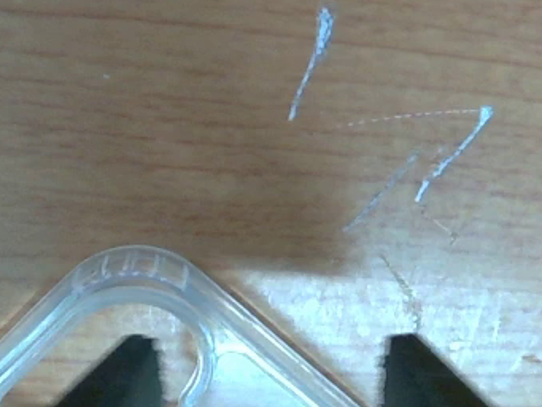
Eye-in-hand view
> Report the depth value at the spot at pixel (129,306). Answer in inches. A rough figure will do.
4
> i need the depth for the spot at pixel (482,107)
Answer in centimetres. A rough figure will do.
11
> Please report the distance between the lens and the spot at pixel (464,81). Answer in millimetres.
104
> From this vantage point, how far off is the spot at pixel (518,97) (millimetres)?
106
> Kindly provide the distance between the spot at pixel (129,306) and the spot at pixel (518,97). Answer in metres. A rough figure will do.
0.08
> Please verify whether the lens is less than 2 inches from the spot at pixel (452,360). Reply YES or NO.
NO
